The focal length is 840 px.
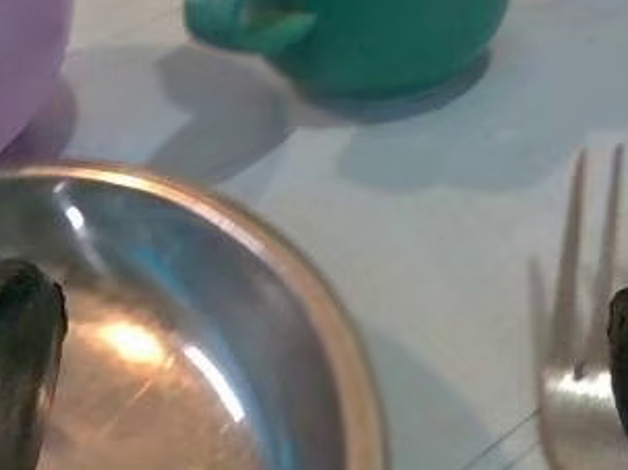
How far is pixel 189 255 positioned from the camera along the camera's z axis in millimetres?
153

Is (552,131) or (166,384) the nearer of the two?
(166,384)

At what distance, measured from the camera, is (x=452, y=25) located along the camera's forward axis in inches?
7.98

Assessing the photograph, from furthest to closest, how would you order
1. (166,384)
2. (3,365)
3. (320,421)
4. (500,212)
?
1. (500,212)
2. (166,384)
3. (320,421)
4. (3,365)

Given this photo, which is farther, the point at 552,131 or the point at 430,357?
the point at 552,131

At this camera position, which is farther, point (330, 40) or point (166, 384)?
point (330, 40)

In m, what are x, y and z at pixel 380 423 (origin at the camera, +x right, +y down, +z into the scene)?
(0.009, 0.026, 0.114)

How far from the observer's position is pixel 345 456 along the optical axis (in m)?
0.110

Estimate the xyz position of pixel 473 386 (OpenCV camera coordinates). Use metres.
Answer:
(0.029, 0.028, 0.154)

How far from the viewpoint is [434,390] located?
0.154 meters

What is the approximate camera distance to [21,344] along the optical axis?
3.33 inches

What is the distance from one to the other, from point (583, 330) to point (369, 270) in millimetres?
46

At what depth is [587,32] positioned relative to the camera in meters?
0.253

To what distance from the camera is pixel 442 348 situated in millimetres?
161

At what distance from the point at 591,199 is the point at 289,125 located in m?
0.084

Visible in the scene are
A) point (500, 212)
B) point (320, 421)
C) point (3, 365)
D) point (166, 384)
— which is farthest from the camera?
point (500, 212)

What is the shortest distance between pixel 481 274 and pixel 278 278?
58 millimetres

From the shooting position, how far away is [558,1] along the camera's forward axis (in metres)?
0.271

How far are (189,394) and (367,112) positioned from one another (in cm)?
10.9

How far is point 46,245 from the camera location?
0.545ft

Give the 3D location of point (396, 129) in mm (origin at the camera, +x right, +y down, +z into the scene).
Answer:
(22, -28, 224)

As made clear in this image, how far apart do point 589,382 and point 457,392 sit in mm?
23

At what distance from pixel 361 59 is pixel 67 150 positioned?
0.295 feet
